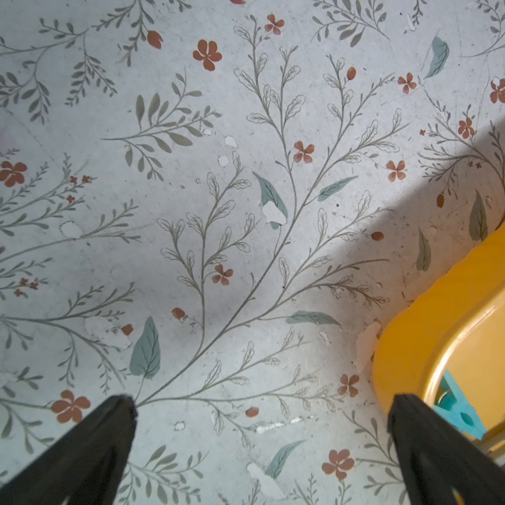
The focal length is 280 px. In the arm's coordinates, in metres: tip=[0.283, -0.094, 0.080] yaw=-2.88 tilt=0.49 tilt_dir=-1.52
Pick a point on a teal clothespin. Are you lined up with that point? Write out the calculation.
Teal clothespin: pixel (453, 407)
Going straight down, the gripper lands at: (261, 337)
Error right in the image ≈ 0.114 m
Error up in the image ≈ -0.037 m
Image right, in the arm's axes = (cos(yaw), sin(yaw)) = (cos(-2.88), sin(-2.88)) = (-0.966, -0.259)
Image up, in the arm's axes = (-sin(yaw), cos(yaw)) = (0.259, -0.966)
Move = error right × image right + error up × image up = 0.114 × (-0.966, -0.259) + (-0.037) × (0.259, -0.966) = (-0.120, 0.006) m
Goal = tip + move = (0.283, -0.094) + (-0.120, 0.006) = (0.163, -0.088) m
Length of the move = √((-0.120)² + 0.006²) = 0.120 m
Lined up (within 0.02 m)? 0.120 ≥ 0.02, so no
